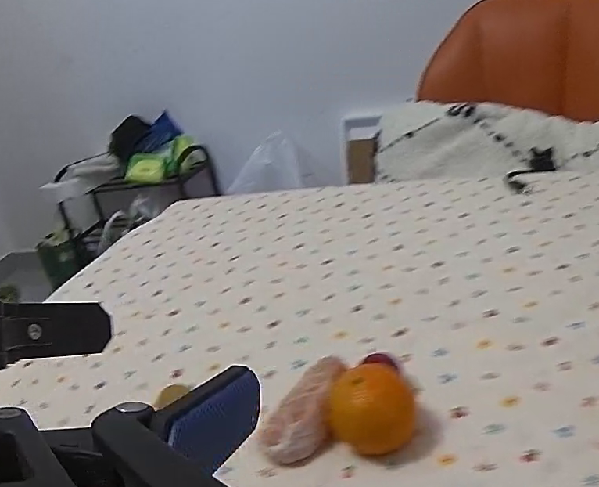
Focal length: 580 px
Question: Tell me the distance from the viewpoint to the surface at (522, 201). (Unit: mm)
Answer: 474 mm

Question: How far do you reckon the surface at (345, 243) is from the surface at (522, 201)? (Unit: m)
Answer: 0.158 m

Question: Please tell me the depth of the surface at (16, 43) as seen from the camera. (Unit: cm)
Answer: 217.9 cm

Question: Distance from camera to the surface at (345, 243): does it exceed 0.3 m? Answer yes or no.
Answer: yes

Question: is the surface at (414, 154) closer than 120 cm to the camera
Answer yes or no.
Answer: yes

